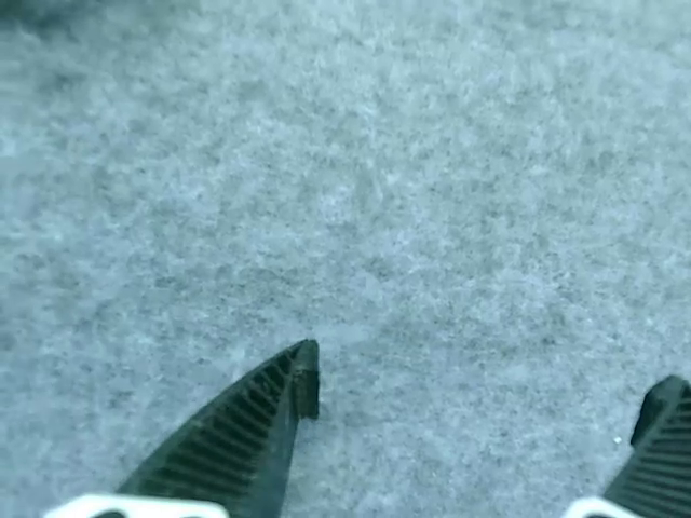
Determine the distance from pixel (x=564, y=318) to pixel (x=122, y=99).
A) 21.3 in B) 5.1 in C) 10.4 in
B
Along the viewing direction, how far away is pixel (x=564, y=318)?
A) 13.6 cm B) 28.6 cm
A
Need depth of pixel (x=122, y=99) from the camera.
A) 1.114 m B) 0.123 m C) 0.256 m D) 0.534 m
B
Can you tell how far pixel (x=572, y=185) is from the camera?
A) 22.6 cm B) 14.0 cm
B
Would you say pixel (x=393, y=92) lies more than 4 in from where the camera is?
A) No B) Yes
B
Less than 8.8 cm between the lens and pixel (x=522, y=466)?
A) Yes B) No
B
